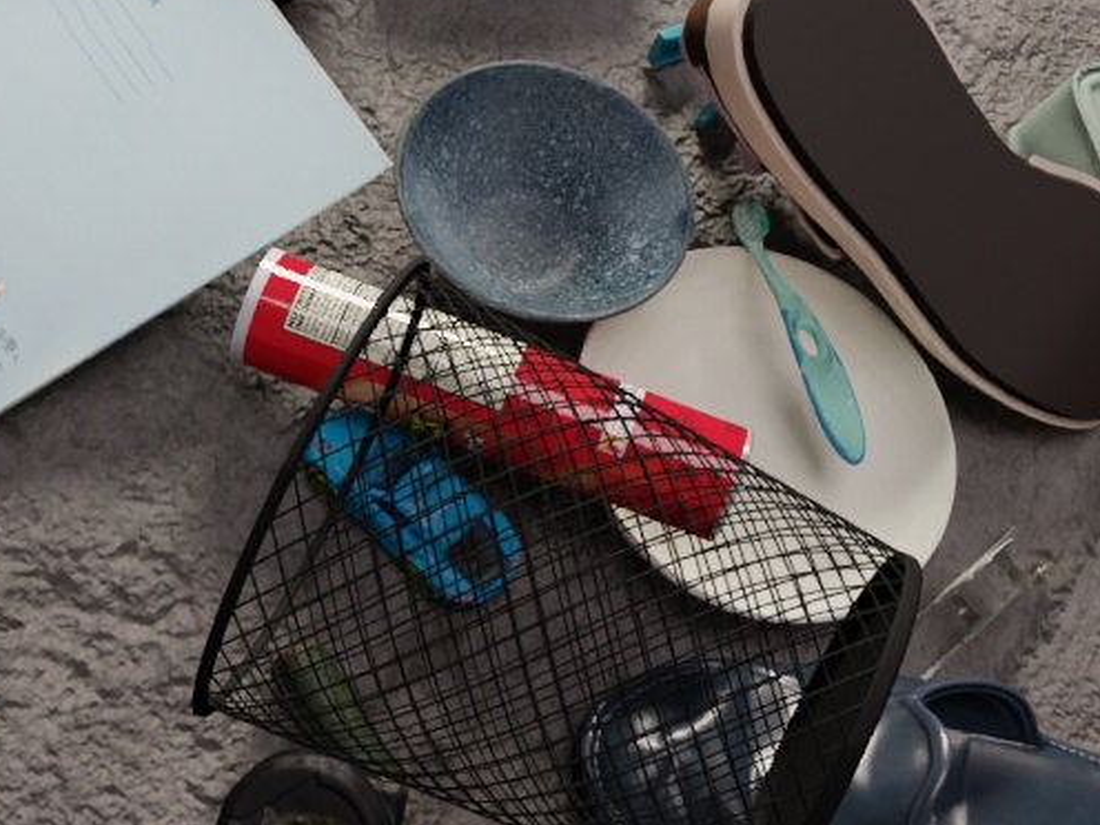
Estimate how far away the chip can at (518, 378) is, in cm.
84.8
